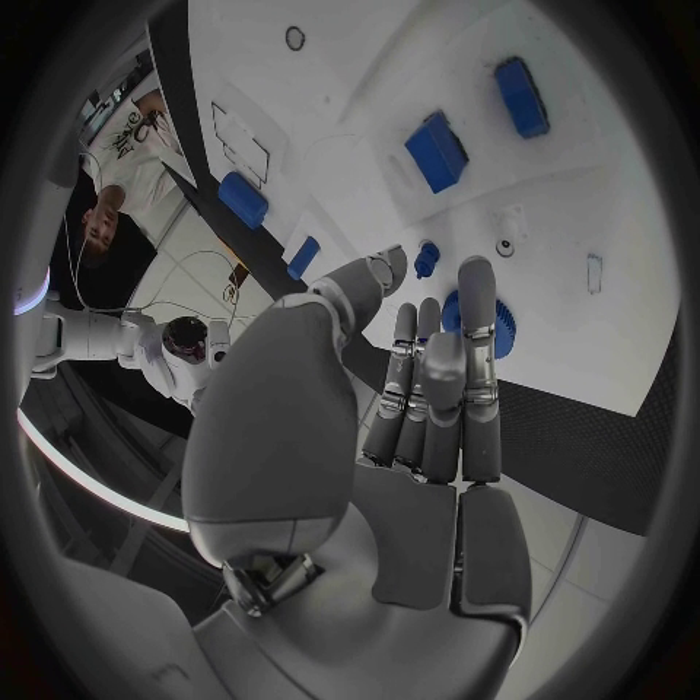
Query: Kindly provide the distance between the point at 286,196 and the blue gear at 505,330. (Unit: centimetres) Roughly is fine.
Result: about 22 centimetres
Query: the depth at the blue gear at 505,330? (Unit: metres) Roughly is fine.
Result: about 0.12 metres
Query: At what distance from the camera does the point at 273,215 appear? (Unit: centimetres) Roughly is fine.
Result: about 22 centimetres
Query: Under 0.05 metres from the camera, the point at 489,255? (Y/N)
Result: N
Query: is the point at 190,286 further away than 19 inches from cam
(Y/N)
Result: Y
